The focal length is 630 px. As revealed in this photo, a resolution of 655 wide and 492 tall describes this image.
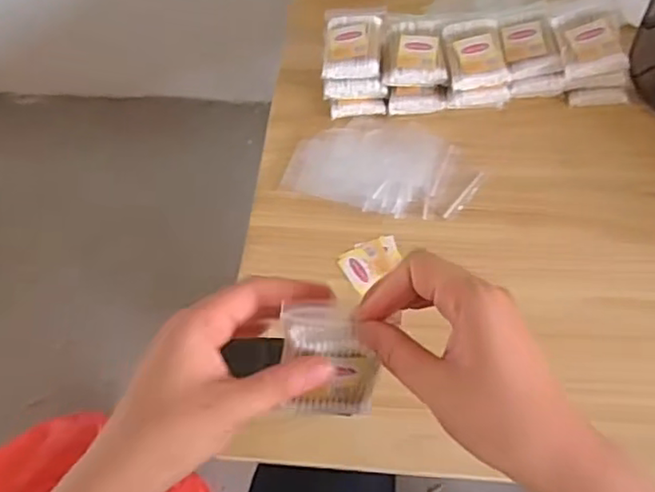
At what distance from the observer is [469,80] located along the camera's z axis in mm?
623

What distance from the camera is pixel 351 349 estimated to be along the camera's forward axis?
0.358m

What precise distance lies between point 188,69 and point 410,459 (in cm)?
148.9

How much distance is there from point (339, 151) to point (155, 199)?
3.159 feet

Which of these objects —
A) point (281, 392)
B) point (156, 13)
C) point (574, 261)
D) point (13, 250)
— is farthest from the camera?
point (156, 13)

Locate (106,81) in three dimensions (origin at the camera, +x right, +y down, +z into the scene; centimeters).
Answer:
(-61.3, -46.1, 179.5)

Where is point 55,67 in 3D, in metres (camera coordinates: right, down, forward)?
(-0.747, -0.495, 1.780)

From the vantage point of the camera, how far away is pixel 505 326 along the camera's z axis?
299 millimetres

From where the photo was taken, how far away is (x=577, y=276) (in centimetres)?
59.1

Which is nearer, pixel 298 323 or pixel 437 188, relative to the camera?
pixel 298 323

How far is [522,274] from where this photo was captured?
0.601 metres

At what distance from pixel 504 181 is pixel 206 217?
1.033 meters

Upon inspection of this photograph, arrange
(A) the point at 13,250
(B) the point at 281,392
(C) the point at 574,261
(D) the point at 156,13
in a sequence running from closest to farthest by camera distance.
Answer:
(B) the point at 281,392
(C) the point at 574,261
(A) the point at 13,250
(D) the point at 156,13

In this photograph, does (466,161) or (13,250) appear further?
(13,250)

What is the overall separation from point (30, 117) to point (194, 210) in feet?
1.353

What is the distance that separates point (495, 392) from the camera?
290mm

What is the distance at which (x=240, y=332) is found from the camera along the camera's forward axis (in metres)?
0.418

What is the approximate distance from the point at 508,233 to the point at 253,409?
369 mm

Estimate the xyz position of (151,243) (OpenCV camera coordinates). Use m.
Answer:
(-0.416, -0.009, 1.539)

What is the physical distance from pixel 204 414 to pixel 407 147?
40.7 centimetres

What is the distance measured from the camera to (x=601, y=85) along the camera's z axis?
656 millimetres

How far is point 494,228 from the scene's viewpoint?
2.035 ft
